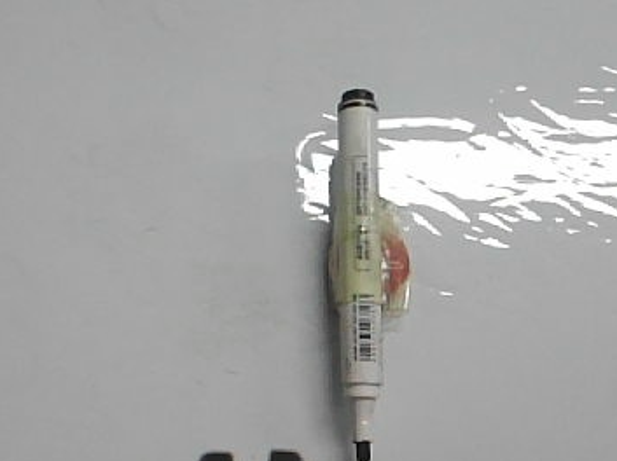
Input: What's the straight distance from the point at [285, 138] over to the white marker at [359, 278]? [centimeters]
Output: 7.8
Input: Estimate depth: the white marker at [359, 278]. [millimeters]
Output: 302
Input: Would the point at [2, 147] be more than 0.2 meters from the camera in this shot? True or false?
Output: True
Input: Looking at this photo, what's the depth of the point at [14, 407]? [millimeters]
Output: 299
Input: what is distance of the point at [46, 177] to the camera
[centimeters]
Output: 33.7
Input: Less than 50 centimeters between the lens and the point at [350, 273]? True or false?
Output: True
